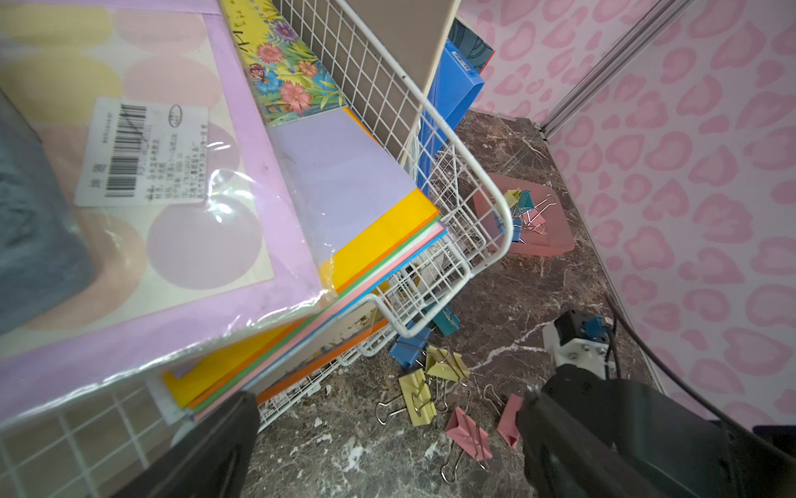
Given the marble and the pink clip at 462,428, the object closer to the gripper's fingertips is the marble.
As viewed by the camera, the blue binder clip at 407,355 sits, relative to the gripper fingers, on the right.
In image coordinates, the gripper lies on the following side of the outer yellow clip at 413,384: left.
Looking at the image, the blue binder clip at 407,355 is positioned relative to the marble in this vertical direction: up.
